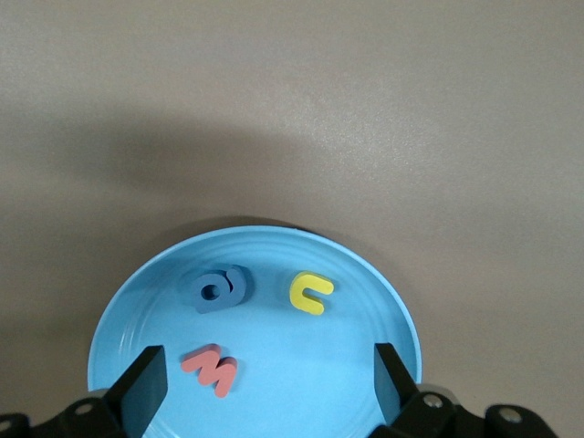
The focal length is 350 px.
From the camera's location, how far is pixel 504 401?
245 mm

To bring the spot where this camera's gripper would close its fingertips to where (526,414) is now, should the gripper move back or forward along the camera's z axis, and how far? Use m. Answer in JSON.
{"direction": "back", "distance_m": 0.070}

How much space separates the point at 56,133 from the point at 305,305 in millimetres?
172

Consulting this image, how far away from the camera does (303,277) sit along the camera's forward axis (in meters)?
0.210

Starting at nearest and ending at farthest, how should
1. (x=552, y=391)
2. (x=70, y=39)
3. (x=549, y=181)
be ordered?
(x=70, y=39)
(x=549, y=181)
(x=552, y=391)

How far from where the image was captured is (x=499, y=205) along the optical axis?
21.7cm

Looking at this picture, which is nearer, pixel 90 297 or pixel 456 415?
pixel 456 415

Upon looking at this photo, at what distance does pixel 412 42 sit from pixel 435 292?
0.495 feet

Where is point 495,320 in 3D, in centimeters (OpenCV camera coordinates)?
(13.4, 6.7, 23.2)

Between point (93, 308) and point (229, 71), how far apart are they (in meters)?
0.165

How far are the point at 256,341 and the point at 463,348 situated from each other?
0.451ft

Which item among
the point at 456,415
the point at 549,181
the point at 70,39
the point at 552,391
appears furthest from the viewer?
the point at 552,391

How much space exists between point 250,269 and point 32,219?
13.0cm

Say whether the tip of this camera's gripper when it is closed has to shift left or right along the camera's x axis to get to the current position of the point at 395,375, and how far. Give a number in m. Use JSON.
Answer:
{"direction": "right", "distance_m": 0.045}

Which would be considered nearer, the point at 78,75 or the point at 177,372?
the point at 78,75

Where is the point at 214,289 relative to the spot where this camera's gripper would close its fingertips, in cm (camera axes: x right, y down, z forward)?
(-3.7, -1.8, 4.8)

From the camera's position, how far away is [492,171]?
21.2cm

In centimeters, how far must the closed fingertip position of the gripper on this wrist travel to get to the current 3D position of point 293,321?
5.9

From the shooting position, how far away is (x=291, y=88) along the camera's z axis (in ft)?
0.647

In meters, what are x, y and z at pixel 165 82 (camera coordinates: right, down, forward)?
(-0.071, -0.076, 0.193)

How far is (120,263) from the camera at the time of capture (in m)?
0.212

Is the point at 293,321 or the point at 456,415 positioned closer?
the point at 456,415

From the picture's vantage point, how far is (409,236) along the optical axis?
8.58 inches

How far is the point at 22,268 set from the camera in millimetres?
209

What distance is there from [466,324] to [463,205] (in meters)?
0.080

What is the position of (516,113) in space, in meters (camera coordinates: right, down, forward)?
(0.131, -0.063, 0.206)

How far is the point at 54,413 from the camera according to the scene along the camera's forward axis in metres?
0.230
